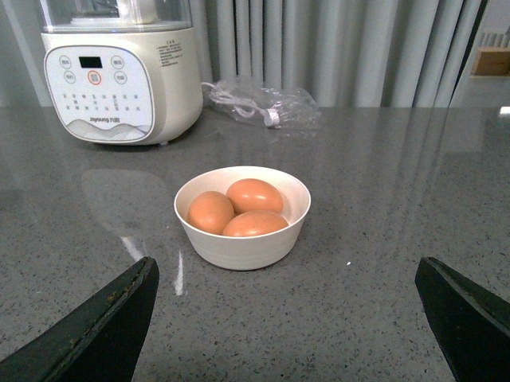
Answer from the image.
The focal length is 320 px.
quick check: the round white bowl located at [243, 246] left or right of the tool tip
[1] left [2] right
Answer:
1
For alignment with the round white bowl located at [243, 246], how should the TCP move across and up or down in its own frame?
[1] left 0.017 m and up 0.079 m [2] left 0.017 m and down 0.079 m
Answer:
2
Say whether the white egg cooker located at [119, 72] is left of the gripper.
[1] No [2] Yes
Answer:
2
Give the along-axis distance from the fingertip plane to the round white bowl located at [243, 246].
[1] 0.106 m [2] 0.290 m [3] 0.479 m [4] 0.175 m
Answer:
1
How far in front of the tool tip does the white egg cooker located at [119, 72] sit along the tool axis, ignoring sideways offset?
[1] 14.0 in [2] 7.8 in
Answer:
1
